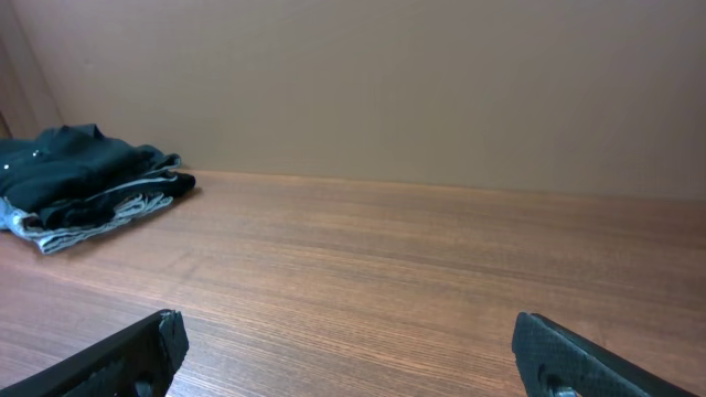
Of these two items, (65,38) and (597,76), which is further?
(65,38)

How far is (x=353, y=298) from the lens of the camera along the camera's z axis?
0.38 m

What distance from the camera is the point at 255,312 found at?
370 millimetres

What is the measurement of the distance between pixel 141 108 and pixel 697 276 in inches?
37.43

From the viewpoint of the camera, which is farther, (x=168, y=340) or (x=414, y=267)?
(x=414, y=267)

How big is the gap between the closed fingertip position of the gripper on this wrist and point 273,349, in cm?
26.1

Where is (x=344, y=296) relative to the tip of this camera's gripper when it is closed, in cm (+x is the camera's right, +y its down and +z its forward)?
(-0.5, 7.0, 28.6)

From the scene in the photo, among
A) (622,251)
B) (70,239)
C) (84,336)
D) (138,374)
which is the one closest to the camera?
(138,374)

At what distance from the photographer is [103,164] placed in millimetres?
562

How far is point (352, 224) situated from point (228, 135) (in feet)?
1.20

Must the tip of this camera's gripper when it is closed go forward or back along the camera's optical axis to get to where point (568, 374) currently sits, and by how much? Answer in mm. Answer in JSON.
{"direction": "back", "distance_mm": 20}

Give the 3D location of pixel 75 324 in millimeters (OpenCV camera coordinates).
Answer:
(-291, 135, 375)

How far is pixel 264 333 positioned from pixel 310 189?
0.34 m

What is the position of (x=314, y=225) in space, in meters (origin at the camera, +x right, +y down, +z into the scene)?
(-0.051, 0.041, 0.525)

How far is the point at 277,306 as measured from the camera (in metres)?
0.38

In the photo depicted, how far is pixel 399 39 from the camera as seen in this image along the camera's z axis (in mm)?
537

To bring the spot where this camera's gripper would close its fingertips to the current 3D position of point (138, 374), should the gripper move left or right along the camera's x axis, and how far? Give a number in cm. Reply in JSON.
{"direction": "left", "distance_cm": 4.6}

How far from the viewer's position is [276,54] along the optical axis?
615mm

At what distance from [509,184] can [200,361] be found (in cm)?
50.2

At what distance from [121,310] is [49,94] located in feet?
2.52

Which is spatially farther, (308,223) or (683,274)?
(308,223)

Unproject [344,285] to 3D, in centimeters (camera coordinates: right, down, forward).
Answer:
(-0.6, 9.8, 39.8)

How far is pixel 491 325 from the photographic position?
0.33 meters

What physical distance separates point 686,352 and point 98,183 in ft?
2.40

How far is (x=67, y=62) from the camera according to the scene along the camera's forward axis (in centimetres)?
78.9

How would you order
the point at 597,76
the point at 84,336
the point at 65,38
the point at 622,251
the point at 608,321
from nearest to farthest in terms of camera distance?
the point at 608,321 < the point at 84,336 < the point at 622,251 < the point at 597,76 < the point at 65,38

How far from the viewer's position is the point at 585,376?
0.228 feet
